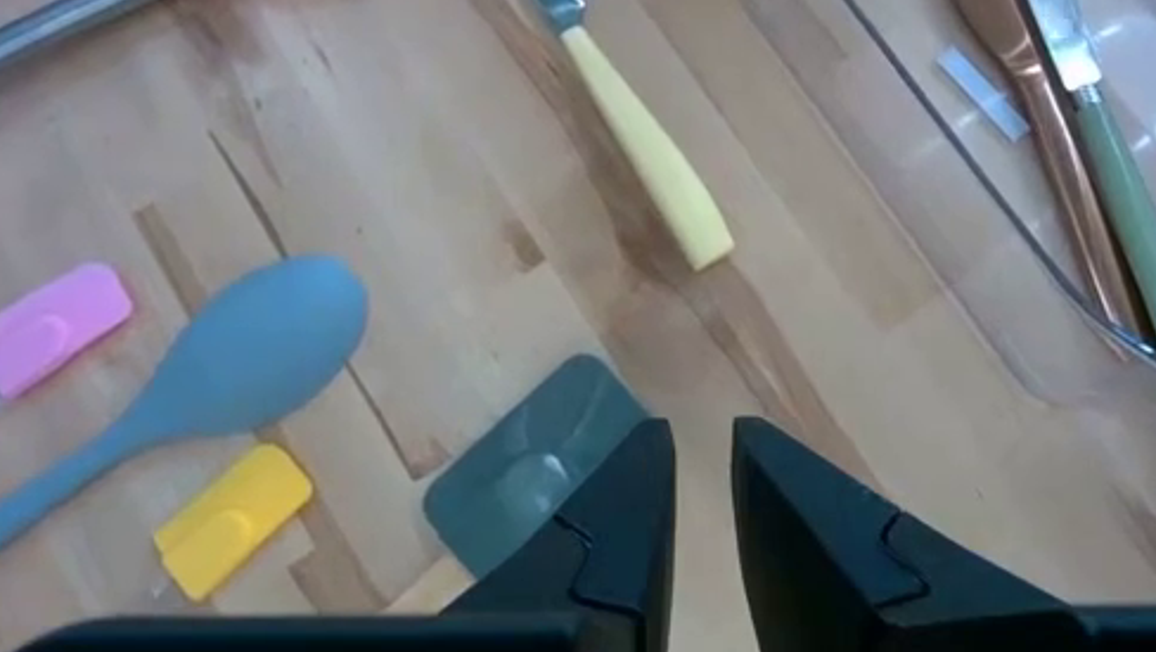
How far does the yellow block seen at [207, 541] extend at its longest?
A. 1.6 in B. 2.3 in
B
what depth is the pale-handled knife seen at [681, 193] at
A. 16.2 in B. 5.5 in C. 7.8 in D. 11.3 in
D
How far back from the lens is the pale blue spoon seen at [264, 344]?
A. 4.2 in B. 11.5 in C. 7.0 in D. 2.5 in
B
